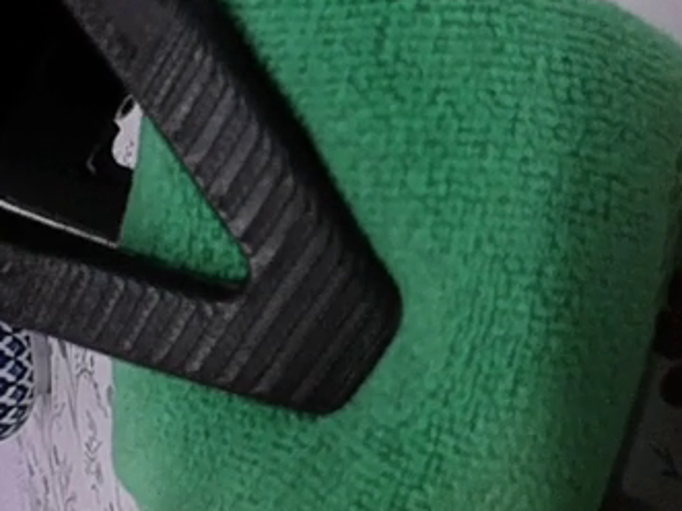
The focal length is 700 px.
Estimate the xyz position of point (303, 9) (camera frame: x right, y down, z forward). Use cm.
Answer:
(-0.4, -2.2, 6.1)

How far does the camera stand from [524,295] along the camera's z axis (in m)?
0.062

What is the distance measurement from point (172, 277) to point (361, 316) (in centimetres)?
1.9

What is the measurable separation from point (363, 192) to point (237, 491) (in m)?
0.036

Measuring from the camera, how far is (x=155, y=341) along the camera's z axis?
0.067 m

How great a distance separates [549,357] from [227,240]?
1.28 inches

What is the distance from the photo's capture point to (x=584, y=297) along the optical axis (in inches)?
2.48

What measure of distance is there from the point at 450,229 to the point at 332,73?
0.018 metres

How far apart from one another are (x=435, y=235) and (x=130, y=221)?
0.035 metres

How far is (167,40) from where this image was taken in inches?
2.34

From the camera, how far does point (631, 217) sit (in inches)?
2.56

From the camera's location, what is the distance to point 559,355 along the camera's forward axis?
0.205 feet

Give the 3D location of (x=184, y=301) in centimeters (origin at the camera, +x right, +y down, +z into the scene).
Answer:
(-1.5, 0.5, 6.6)

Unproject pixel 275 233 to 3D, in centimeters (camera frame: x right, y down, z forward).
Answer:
(-0.6, -0.2, 6.3)

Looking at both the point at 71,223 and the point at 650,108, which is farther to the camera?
the point at 71,223

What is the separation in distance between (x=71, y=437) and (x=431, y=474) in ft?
1.256

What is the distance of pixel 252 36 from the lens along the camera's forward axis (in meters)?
0.063

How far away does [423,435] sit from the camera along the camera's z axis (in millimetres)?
65

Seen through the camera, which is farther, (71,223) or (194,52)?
(71,223)

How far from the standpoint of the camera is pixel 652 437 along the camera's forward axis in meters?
0.087

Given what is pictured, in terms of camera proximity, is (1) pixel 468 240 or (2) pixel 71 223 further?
(2) pixel 71 223
